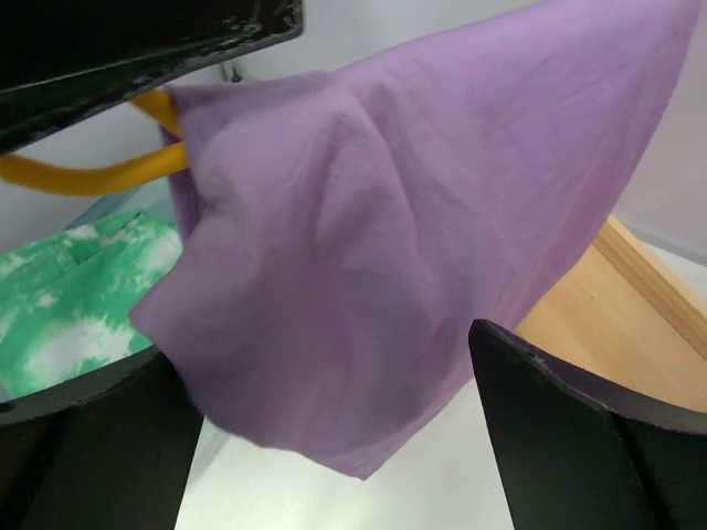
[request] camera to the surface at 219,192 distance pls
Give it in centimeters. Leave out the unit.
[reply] 10.2
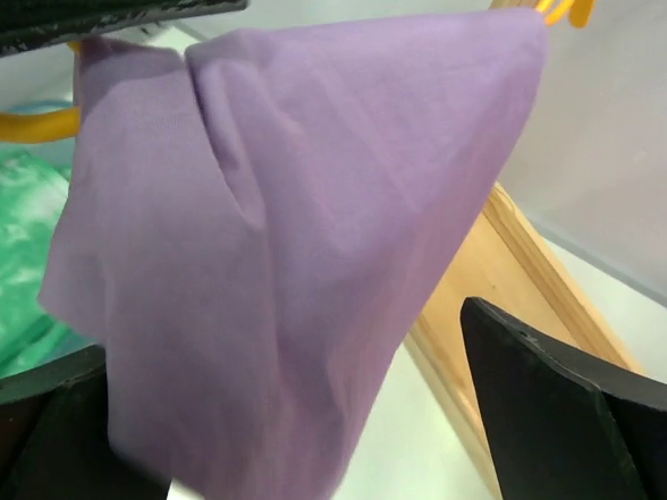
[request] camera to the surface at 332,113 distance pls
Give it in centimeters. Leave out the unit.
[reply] 14.6
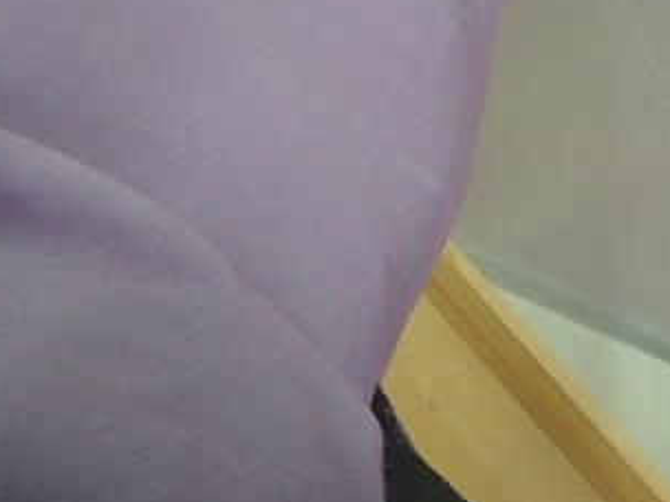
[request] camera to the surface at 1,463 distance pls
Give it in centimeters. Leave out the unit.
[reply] 7.0
